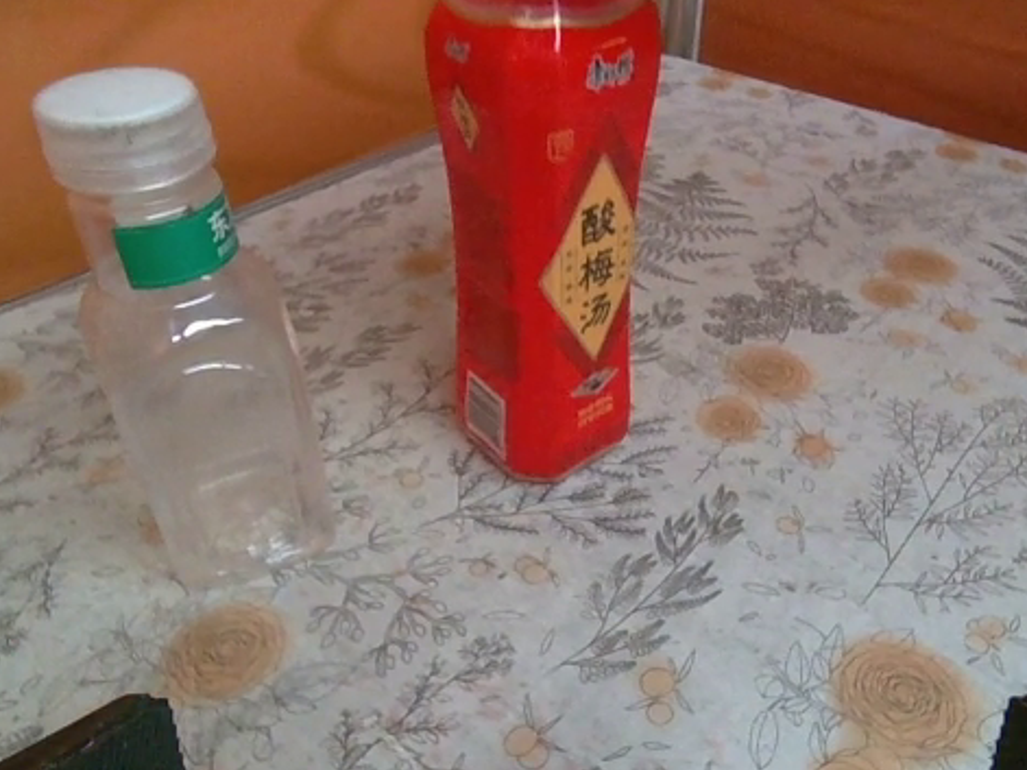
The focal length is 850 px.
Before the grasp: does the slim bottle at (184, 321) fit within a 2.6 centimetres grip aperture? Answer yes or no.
no

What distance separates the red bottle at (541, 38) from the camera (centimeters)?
23.3

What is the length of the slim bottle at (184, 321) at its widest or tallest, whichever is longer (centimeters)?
16.6

